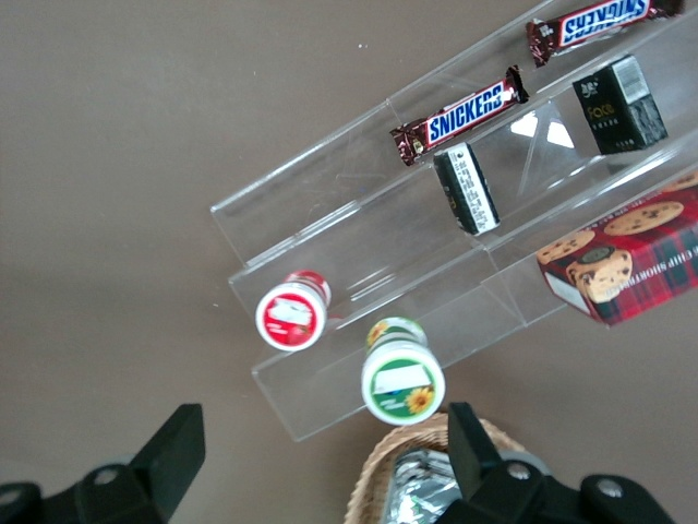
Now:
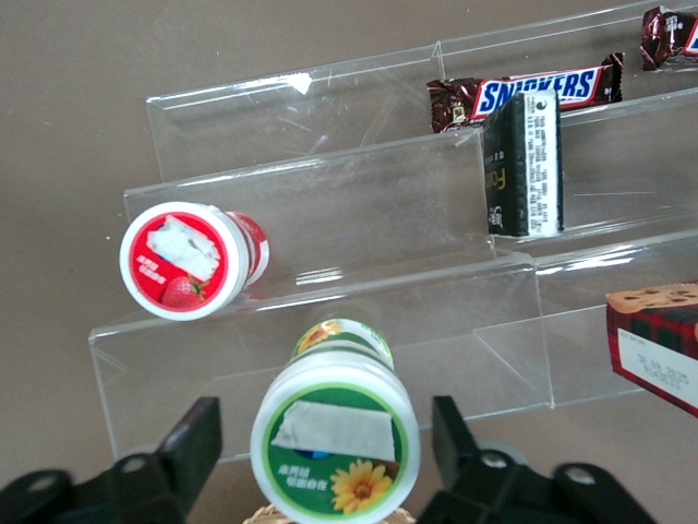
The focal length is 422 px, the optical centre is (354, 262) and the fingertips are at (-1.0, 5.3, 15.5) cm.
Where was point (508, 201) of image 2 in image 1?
[461, 215]
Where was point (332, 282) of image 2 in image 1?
[374, 292]
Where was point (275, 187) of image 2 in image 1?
[317, 246]
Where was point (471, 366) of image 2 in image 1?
[469, 318]
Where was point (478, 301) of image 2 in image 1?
[461, 281]
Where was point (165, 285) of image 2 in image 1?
[287, 334]
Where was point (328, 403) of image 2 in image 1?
[392, 368]
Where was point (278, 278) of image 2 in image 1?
[340, 300]
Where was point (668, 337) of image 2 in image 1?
[560, 276]
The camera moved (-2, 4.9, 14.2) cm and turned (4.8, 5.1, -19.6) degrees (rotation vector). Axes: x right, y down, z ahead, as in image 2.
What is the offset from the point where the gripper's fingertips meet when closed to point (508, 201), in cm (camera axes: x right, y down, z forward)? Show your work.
Match in image 1: (461, 215)
Lens distortion: small
With the camera's turn undone = (461, 215) rotated by (-4.8, -5.1, 19.6) degrees = (426, 282)
Disparity in x = 426 − 508 = -82 px
Pixels from centre = 426 − 354 = 72 px
Depth = (focal length × move right − pixels from centre × move ahead) ÷ disparity = (422 × (-2) − 72 × 14.2) ÷ (-82) = (-844 − 1022.4) ÷ (-82) = -1866.4 ÷ (-82) = 22.8 cm
Right of the camera = (x − centre x) × depth ÷ focal length = (508 − 354) × 22.8 ÷ 422 = 8.3 cm
Down from the camera = (y − centre y) × depth ÷ focal length = (201 − 262) × 22.8 ÷ 422 = -3.3 cm
Offset = (right, down, depth) − fingertips = (8.3, -3.3, 22.8) − (-1.0, 5.3, 15.5) = (9.3, -8.6, 7.3) cm
Would the fingertips close on that exact spot? no
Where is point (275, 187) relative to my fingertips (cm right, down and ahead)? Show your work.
Match in image 1: (317, 246)
Lens distortion: small
With the camera's turn undone = (317, 246) rotated by (-4.8, -5.1, 19.6) degrees = (281, 263)
Disparity in y = 263 − 187 = 76 px
Pixels from centre = 263 − 262 = 1 px
Depth = (focal length × move down − pixels from centre × move ahead) ÷ disparity = (422 × 4.9 − 1 × 14.2) ÷ 76 = (2067.8 − 14.2) ÷ 76 = 2053.6 ÷ 76 = 27.0 cm
Right of the camera = (x − centre x) × depth ÷ focal length = (275 − 354) × 27.0 ÷ 422 = -5.1 cm
Down from the camera = (y − centre y) × depth ÷ focal length = (187 − 262) × 27.0 ÷ 422 = -4.8 cm
Offset = (right, down, depth) − fingertips = (-5.1, -4.8, 27.0) − (-1.0, 5.3, 15.5) = (-4.1, -10.1, 11.5) cm
Would the fingertips close on that exact spot? no
